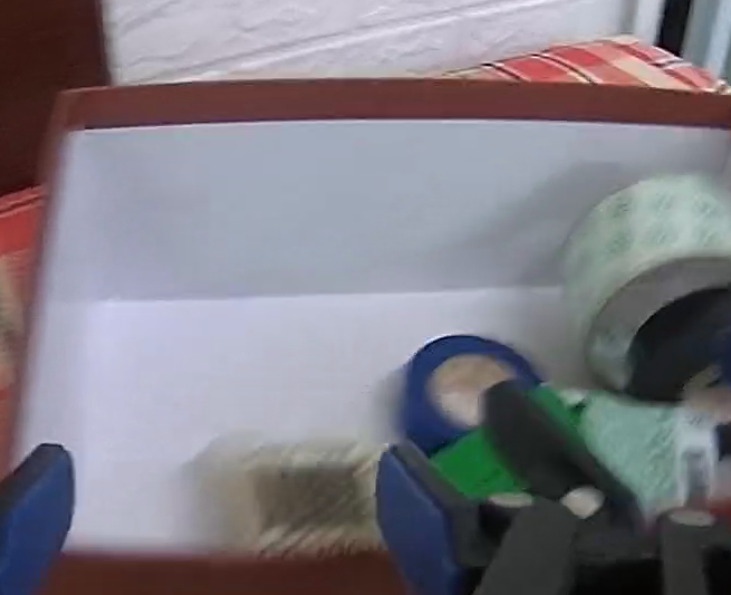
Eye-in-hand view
Along the viewing direction, how far away is the surface at (646,279)? No need to be exact.
=> The z-distance from the camera to the surface at (646,279) is 28 cm.
Which is closer to the camera if you compare the surface at (508,440) and the surface at (265,282)?
=> In the comparison between the surface at (508,440) and the surface at (265,282), the closer to the camera is the surface at (508,440).
What distance separates the surface at (173,21) from the camera? No need to be exact.
=> The surface at (173,21) appears at a camera distance of 43 cm.
Where along the depth axis is the surface at (461,146), counting from the camera? No need to be exact.
=> The image puts the surface at (461,146) at a depth of 31 cm.
Figure out whether the surface at (564,252) or the surface at (722,418) is nearer the camera.
=> Out of the surface at (722,418) and the surface at (564,252), closest to the camera is the surface at (722,418).
